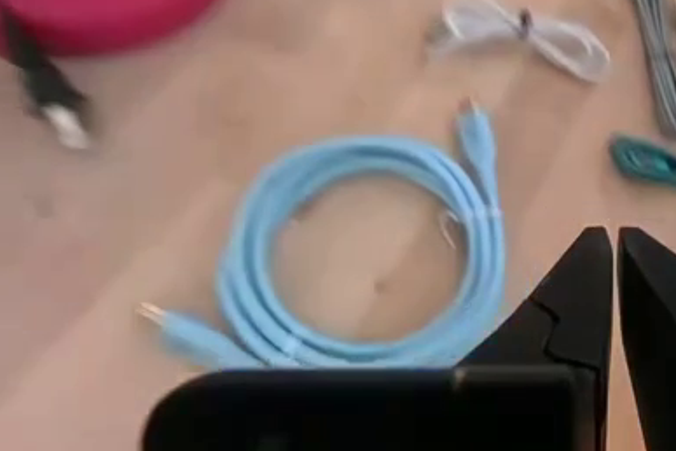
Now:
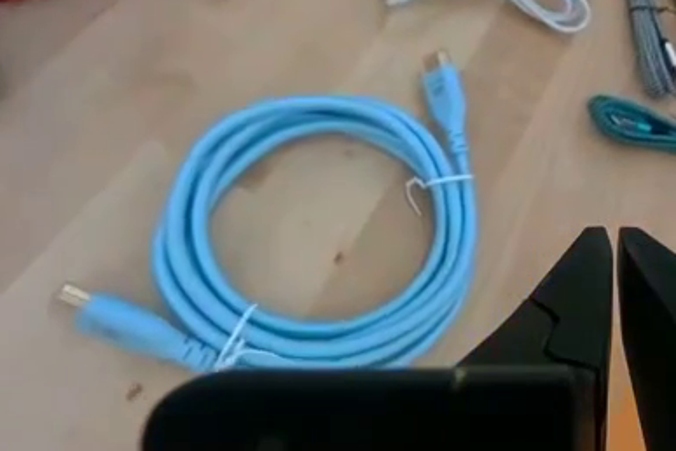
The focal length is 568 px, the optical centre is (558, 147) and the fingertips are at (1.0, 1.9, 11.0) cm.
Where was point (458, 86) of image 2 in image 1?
[489, 128]
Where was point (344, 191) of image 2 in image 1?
[385, 224]
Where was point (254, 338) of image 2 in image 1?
[304, 356]
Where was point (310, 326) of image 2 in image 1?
[354, 347]
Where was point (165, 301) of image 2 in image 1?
[228, 321]
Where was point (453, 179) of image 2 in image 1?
[484, 214]
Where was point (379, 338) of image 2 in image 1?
[416, 359]
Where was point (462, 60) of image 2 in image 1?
[492, 104]
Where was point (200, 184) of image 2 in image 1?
[260, 216]
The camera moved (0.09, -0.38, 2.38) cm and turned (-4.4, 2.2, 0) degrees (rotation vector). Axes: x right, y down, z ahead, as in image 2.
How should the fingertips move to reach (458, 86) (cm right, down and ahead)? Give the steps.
Same point in image 1: (489, 128)
Lens distortion: small
Corrected for the turn = (489, 128) rotated by (4.4, -2.2, 0) degrees = (466, 84)
Disparity in x = 466 - 458 = 8 px, too small to triangulate
Depth by eye ≈ 29.3 cm
Right of the camera = (x - centre x) · depth / focal length = (458 - 558) · 29.3 / 568 = -5.2 cm
Down from the camera = (y - centre y) · depth / focal length = (86 - 147) · 29.3 / 568 = -3.1 cm
Offset = (right, down, depth) - fingertips = (-5.2, -3.1, 29.3) - (1.0, 1.9, 11.0) = (-6.2, -5.0, 18.3) cm
Would the fingertips close on that exact spot? no
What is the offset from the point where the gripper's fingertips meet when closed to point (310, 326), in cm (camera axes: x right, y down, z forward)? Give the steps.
Same point in image 1: (354, 347)
Lens distortion: small
Corrected for the turn = (354, 347) rotated by (4.4, -2.2, 0) degrees = (334, 302)
Disparity in x = 334 - 310 = 24 px
Pixels from centre = 334 - 558 = -224 px
Depth = (focal length · move right - pixels from centre · move ahead) / disparity = (568 · 0.09 - (-224) · 2.38) / 24 = (51.12 - (-533.12)) / 24 = 584.24 / 24 = 24.3 cm
Right of the camera = (x - centre x) · depth / focal length = (310 - 558) · 24.3 / 568 = -10.6 cm
Down from the camera = (y - centre y) · depth / focal length = (326 - 147) · 24.3 / 568 = 7.7 cm
Offset = (right, down, depth) - fingertips = (-10.6, 7.7, 24.3) - (1.0, 1.9, 11.0) = (-11.6, 5.8, 13.3) cm
Would the fingertips close on that exact spot? no
